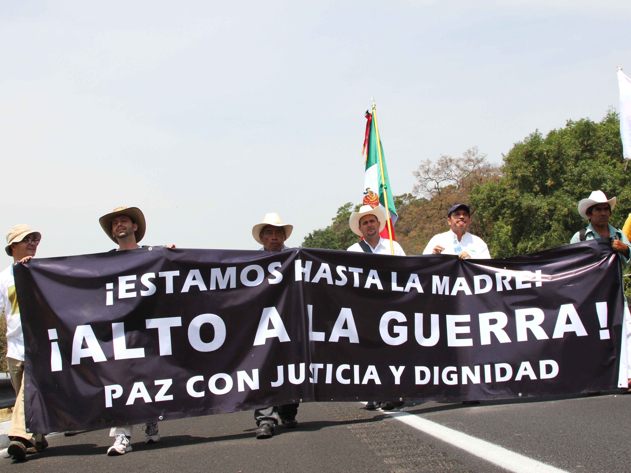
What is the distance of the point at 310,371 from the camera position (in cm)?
534

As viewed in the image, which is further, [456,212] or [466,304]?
[456,212]

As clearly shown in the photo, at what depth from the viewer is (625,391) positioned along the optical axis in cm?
600

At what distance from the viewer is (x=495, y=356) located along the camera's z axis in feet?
19.1

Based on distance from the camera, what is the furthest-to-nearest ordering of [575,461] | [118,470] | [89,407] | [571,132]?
[571,132], [89,407], [118,470], [575,461]

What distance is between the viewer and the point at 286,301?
545 cm

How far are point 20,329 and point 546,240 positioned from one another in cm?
3422

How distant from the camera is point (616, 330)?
19.9ft

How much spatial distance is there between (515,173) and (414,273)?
112 ft

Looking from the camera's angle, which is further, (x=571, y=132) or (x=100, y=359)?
(x=571, y=132)

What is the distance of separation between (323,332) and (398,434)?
1221 mm

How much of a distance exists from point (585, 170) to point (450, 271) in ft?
110

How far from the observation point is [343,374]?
17.9ft

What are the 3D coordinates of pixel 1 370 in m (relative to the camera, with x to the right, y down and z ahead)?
(-8.05, 3.44, 16.10)

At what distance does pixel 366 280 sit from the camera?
5788mm

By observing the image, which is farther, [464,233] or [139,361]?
[464,233]

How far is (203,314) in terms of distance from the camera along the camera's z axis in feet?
17.4

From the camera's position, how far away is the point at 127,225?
5.69 metres

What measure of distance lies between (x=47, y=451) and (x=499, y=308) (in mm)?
4197

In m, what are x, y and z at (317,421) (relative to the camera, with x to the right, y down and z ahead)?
(0.01, 1.67, 5.65)

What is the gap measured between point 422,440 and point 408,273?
1987mm

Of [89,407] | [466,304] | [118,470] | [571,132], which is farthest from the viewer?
[571,132]

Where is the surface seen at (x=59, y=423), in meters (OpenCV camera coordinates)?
(-2.04, 1.49, 4.99)
